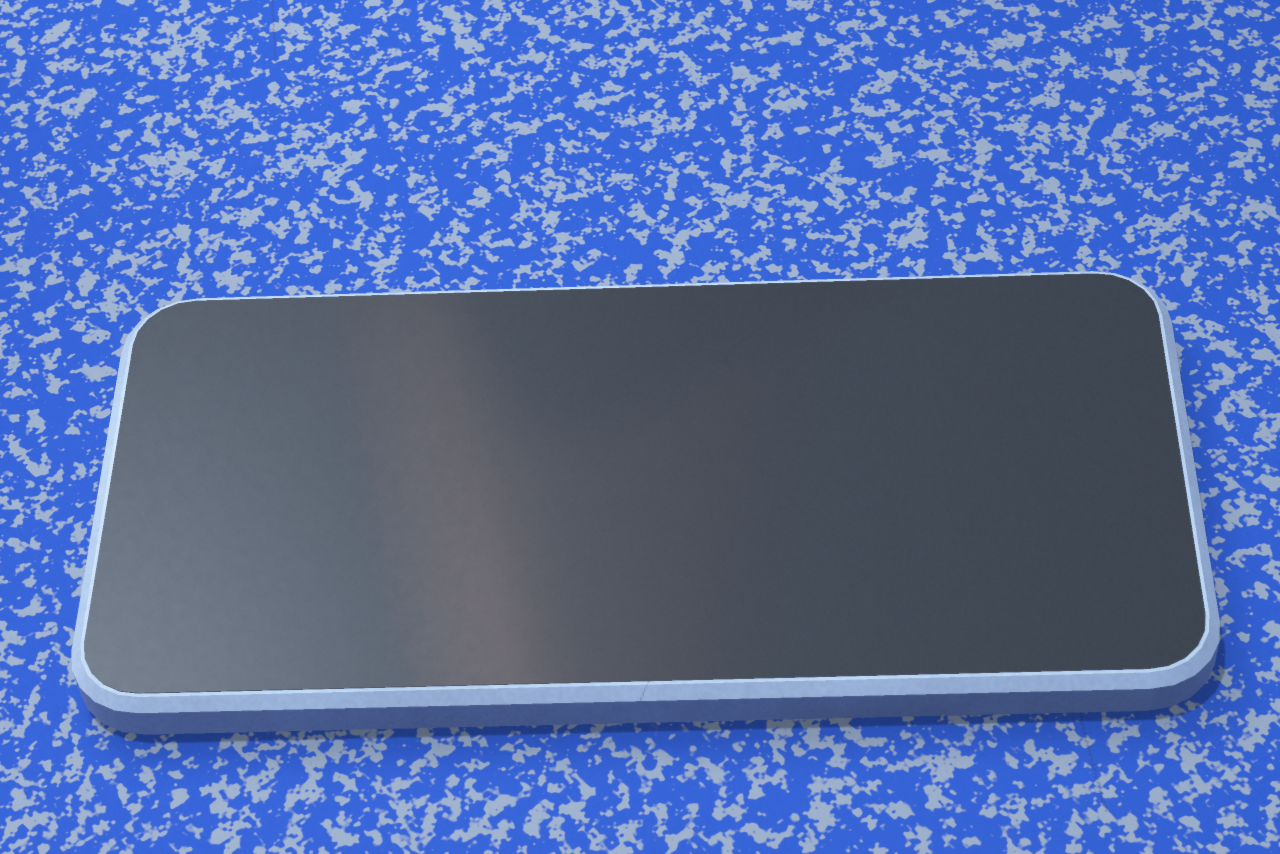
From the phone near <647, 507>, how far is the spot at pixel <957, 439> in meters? 0.04m
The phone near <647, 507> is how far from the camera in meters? 0.37m
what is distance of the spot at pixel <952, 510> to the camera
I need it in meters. 0.37m
